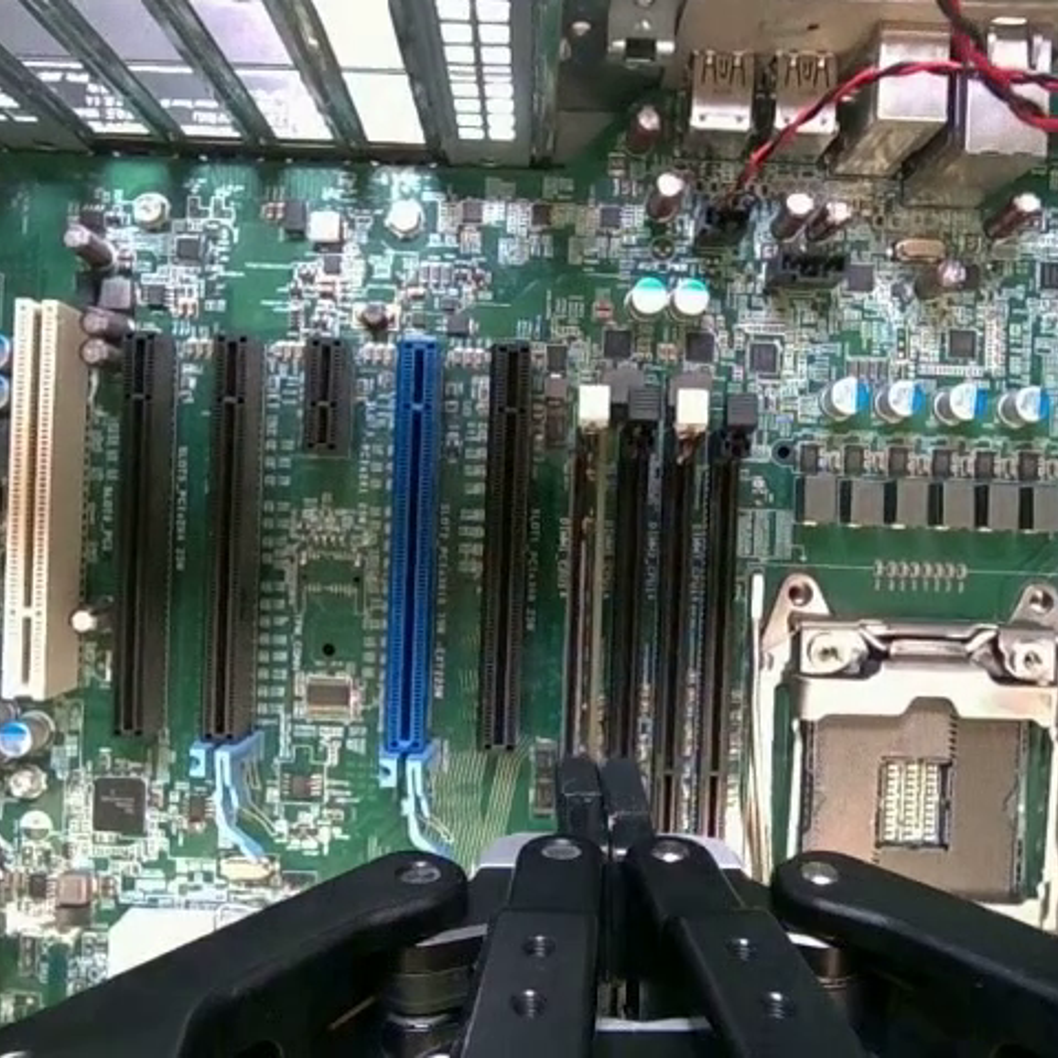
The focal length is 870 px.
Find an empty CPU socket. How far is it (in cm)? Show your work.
Pixel: (920, 772)
Edges: (799, 734), (1052, 746)
Apparent size = √((1052 - 799)² + (746 - 734)²) = 253 px
Physical size ≈ 5.9 cm
Depth = focal length × physical size / apparent size = 870 × 5.9 / 253 = 20.3 cm
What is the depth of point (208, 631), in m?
0.188
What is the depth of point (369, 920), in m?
0.093
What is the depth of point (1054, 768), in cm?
19.1
